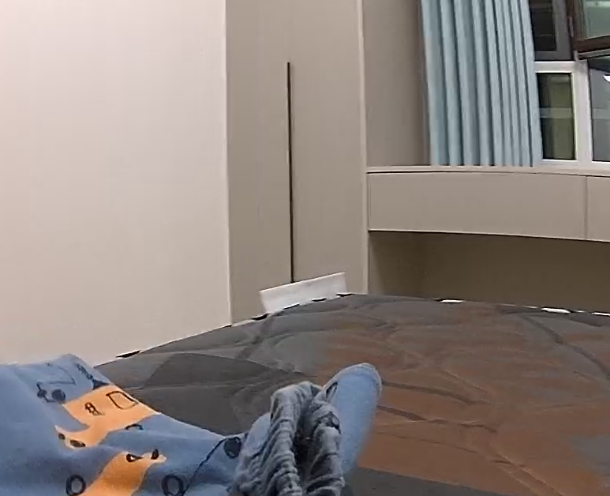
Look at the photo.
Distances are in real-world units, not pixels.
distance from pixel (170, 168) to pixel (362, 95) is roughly 0.69m
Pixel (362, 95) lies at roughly 1.94m from the camera.
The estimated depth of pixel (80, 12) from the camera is 1.65m.
